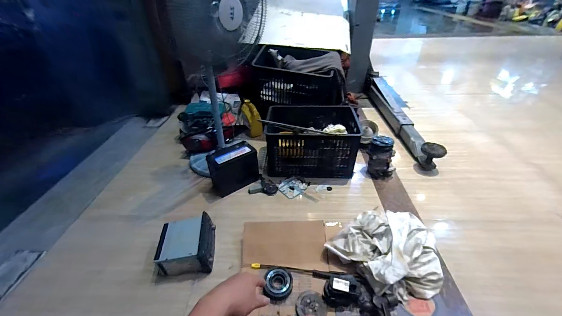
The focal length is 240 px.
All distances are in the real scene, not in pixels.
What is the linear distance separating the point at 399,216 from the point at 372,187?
11.95 inches

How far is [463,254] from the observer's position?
0.99 m

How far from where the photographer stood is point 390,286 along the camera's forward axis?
2.738 feet

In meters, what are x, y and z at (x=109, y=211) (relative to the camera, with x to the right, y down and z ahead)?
(-0.873, 0.271, 1.232)

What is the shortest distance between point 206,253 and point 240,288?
0.57 meters

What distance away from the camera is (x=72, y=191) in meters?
1.19

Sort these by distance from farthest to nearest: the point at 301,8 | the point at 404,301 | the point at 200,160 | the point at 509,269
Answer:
1. the point at 301,8
2. the point at 200,160
3. the point at 509,269
4. the point at 404,301

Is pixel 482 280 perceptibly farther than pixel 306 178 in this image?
No

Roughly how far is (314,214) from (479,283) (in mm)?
655

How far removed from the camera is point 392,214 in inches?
41.24

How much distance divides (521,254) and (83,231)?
1902 millimetres

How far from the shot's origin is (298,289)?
87.1 cm

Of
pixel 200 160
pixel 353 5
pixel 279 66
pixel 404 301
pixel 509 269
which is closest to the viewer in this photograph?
pixel 404 301

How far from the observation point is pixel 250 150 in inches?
50.38

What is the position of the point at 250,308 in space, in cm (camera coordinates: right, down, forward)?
(-5.4, 26.2, 42.0)

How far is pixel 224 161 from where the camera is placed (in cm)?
120.3

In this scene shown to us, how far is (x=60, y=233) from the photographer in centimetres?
107.4

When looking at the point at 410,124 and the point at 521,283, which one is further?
the point at 410,124

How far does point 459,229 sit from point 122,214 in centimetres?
162.5

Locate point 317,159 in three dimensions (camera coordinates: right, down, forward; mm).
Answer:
(195, 9, 1312)

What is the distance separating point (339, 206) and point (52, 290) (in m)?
1.26

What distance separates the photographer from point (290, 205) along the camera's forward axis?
3.963 feet

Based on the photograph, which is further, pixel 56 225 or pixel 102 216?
pixel 102 216
